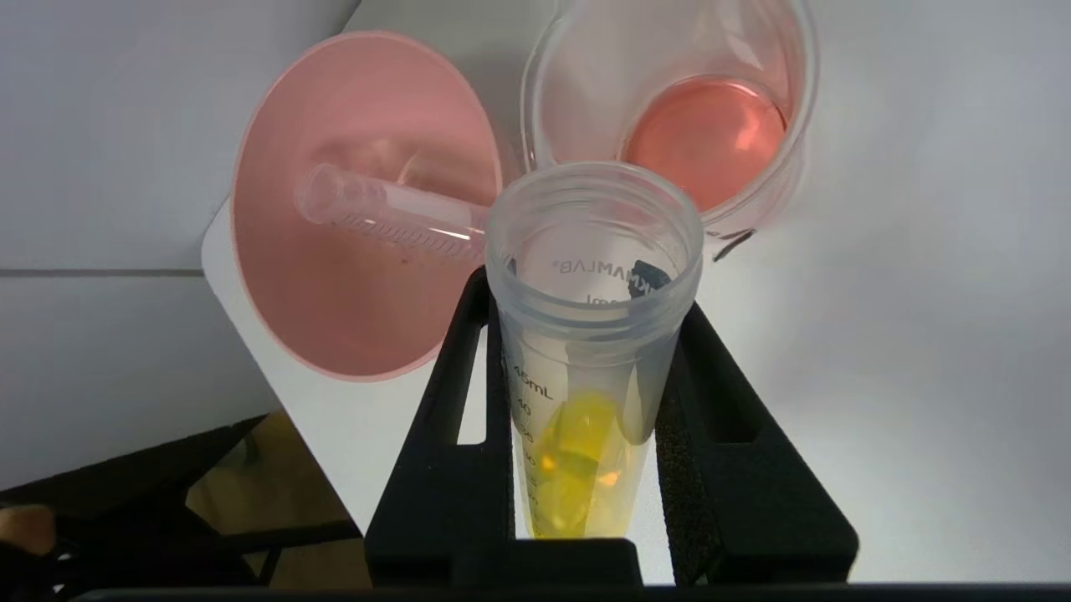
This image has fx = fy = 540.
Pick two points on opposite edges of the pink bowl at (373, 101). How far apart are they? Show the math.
Actual span ≈ 14.8 cm
Edges: (301, 359), (416, 42)
Apparent span = √((416 - 301)² + (359 - 42)²) = 337 px
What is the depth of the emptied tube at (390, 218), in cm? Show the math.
Actual span ≈ 3.0 cm
Edges: (385, 241), (399, 185)
Apparent span = √((399 - 385)² + (241 - 185)²) = 58 px
Distance = focal length × actual span / apparent span = 540 × 3.0 / 58 = 27.9 cm
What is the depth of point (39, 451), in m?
0.520
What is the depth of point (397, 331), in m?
0.278
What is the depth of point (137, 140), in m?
0.293
